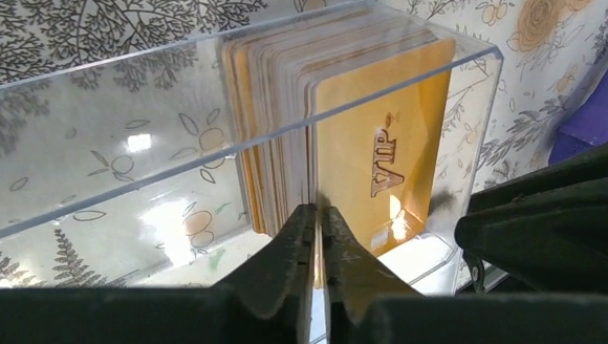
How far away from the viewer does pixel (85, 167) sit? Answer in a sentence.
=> The image puts pixel (85, 167) at a depth of 147 mm.
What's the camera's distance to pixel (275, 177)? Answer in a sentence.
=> From where the picture was taken, pixel (275, 177) is about 165 mm away.
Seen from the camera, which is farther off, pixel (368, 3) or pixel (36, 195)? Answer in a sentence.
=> Of pixel (368, 3) and pixel (36, 195), the more remote from the camera is pixel (368, 3).
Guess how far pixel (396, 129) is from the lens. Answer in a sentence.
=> Measured from the camera, pixel (396, 129) is 145 mm away.
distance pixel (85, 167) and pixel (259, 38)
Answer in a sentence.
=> The direct distance between pixel (85, 167) and pixel (259, 38) works out to 70 mm.
